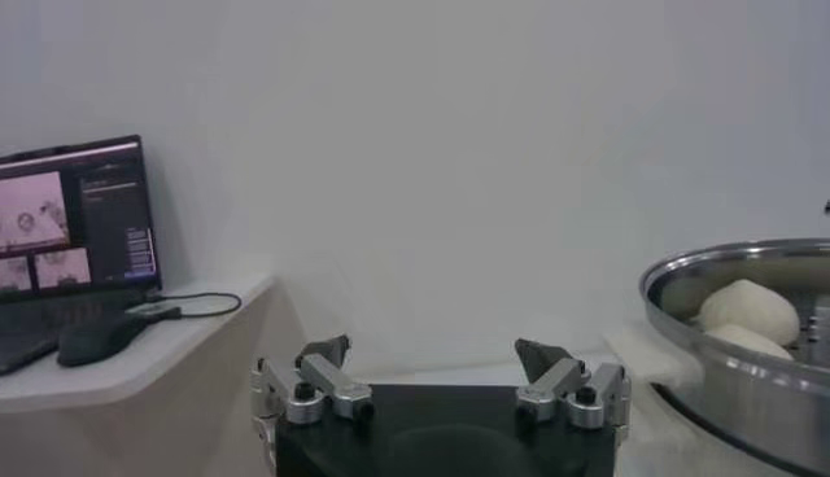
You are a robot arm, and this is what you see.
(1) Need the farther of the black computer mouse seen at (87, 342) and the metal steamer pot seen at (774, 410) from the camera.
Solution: the black computer mouse
